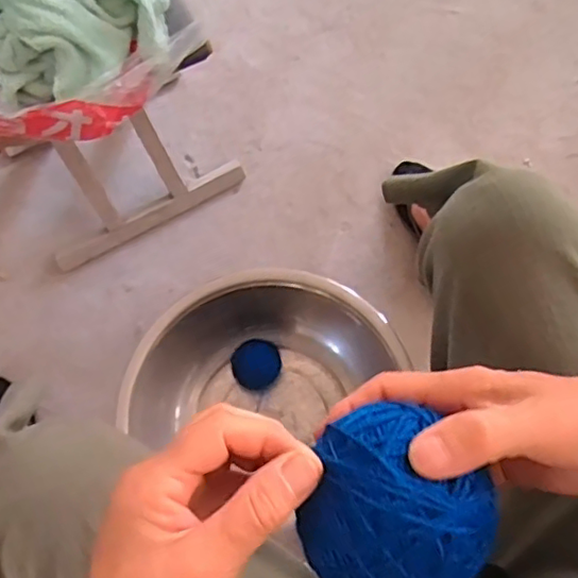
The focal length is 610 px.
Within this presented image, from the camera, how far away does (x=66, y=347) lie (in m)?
0.835

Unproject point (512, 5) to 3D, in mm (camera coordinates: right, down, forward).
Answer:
(411, -520, 1124)

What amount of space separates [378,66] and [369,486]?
3.089ft

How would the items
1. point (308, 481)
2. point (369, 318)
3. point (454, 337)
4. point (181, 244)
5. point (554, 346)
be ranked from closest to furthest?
point (308, 481) < point (554, 346) < point (454, 337) < point (369, 318) < point (181, 244)

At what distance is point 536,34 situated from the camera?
1.093 m

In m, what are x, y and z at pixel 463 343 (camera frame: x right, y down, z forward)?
(0.115, 0.036, 0.402)

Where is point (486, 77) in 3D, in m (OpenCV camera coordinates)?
(0.333, -0.358, 1.034)

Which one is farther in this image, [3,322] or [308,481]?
[3,322]

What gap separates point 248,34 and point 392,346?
651 mm

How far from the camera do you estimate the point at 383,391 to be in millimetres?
303

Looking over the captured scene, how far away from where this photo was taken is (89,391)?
80.8cm

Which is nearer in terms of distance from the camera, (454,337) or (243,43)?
(454,337)

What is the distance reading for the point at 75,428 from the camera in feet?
1.249

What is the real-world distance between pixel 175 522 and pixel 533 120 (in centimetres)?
93.6

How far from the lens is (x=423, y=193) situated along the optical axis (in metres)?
0.537

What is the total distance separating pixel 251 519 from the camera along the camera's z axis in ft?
0.775

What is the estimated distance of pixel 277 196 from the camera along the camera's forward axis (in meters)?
0.924

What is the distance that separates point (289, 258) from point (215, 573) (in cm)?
66.9

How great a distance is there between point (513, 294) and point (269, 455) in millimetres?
198

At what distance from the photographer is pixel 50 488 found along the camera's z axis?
0.338m

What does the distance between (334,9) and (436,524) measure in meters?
1.038

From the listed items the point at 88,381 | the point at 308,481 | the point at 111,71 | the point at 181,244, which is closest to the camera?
the point at 308,481

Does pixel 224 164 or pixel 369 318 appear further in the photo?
pixel 224 164
